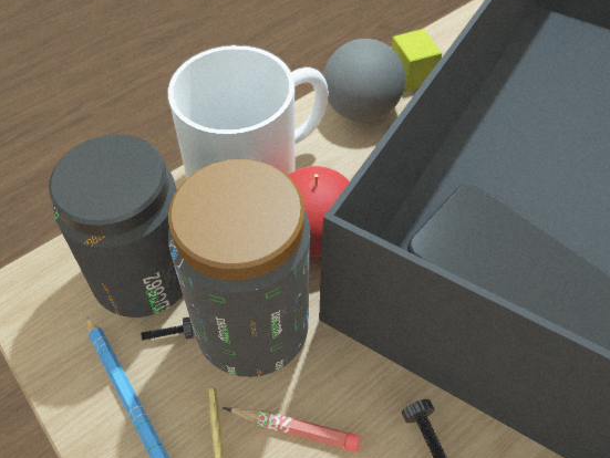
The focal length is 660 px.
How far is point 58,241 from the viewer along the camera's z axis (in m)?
0.49

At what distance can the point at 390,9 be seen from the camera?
1875 millimetres

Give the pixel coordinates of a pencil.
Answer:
(299, 428)

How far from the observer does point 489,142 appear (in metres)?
0.54

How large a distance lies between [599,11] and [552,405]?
40.7 centimetres

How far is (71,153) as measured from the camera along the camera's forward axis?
391 mm

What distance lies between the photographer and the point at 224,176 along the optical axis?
1.158 feet

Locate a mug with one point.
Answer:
[239,103]

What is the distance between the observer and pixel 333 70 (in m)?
0.52

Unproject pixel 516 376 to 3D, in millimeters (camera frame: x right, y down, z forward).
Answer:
(113, 79, 368)

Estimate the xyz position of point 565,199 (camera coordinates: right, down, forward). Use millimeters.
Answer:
(195, -22, 511)

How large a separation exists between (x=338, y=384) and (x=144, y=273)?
0.14m

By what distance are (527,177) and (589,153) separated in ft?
0.19

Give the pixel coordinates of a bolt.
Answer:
(171,331)

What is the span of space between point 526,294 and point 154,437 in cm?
25.3

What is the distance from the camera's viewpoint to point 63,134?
1602mm

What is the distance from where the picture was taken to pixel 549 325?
0.32 m
